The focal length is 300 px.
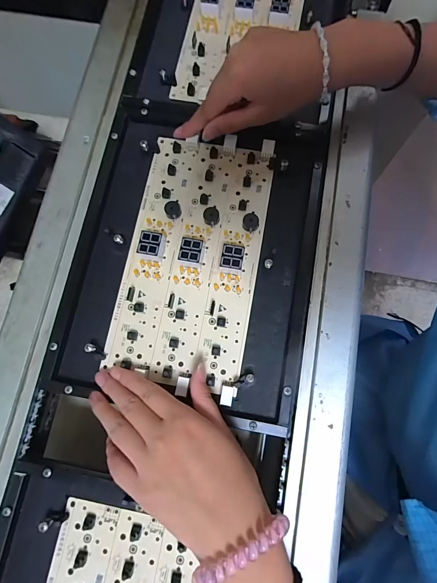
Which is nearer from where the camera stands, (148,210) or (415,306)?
(148,210)

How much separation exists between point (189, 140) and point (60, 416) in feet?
1.185

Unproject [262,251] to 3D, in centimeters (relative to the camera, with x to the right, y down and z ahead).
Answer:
(4.4, -4.0, 30.2)

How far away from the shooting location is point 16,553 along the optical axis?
0.241m

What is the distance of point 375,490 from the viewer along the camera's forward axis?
33.7 centimetres

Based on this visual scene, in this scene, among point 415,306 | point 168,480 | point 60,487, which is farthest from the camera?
point 415,306

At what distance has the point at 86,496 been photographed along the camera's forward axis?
0.837 ft

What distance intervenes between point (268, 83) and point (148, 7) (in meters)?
0.254

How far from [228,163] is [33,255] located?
224 millimetres

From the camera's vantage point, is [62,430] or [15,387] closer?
[15,387]

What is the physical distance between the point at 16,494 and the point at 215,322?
0.739 ft

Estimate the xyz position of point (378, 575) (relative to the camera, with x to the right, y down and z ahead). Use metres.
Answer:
(0.191, 0.337, 0.337)

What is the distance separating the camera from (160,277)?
30.1 cm

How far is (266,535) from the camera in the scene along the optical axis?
175mm

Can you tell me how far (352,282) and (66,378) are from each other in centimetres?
28.5

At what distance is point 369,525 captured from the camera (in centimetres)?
34.0

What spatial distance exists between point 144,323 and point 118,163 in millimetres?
179

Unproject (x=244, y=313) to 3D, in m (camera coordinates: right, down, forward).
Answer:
(0.025, 0.022, 0.288)

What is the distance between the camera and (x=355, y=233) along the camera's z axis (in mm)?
292

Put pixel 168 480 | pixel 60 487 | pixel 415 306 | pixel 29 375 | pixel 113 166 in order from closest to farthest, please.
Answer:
pixel 168 480, pixel 60 487, pixel 29 375, pixel 113 166, pixel 415 306

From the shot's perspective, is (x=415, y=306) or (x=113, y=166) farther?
(x=415, y=306)

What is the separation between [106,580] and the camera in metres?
0.239

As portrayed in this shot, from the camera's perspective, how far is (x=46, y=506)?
0.828 feet
